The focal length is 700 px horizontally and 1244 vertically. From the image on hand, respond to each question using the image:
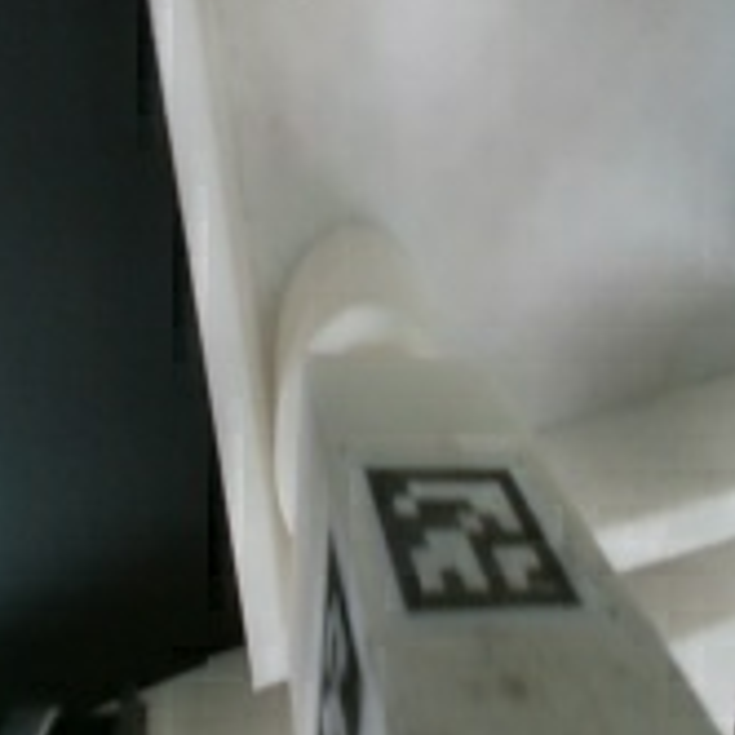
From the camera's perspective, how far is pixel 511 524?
85 millimetres

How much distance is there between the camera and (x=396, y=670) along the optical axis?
6.5 cm

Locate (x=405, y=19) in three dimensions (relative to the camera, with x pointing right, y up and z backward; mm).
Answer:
(7, 37, -134)

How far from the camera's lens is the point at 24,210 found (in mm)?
138

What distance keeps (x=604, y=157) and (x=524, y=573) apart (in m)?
0.084

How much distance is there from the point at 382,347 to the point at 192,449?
0.168ft

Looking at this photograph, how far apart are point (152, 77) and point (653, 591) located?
0.385 feet

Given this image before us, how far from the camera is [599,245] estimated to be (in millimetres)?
151

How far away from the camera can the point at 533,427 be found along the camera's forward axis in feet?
0.525

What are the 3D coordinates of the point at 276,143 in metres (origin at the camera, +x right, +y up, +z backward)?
(-0.018, 0.025, -0.138)

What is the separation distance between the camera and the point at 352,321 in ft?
0.412

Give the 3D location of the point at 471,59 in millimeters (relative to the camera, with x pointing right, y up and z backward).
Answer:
(20, 34, -138)

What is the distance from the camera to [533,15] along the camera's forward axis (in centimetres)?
13.7

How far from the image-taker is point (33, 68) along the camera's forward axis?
132 mm

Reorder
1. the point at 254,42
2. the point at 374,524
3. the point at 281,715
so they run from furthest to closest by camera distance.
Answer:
the point at 281,715 → the point at 254,42 → the point at 374,524

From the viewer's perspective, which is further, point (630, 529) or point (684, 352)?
point (684, 352)

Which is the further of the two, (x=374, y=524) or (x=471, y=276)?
(x=471, y=276)

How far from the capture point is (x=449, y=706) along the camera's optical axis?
0.063 metres

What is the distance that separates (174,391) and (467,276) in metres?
0.064

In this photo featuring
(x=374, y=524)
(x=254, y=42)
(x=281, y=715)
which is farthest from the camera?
(x=281, y=715)

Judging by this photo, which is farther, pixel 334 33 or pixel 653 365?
pixel 653 365

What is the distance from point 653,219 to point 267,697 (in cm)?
10.4

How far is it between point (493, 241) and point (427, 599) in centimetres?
8.3
